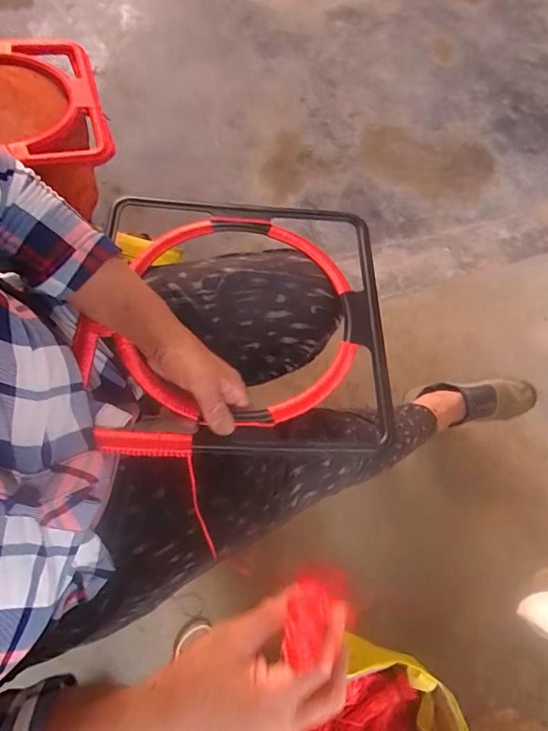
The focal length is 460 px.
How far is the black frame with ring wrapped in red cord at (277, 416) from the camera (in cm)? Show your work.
Edges: (71, 345), (385, 345)
Actual span ≈ 35.5 cm
Span in the image = 385 − 71 = 314 px
Distance = focal length × actual span / span in the image = 460 × 35.5 / 314 = 52.0 cm
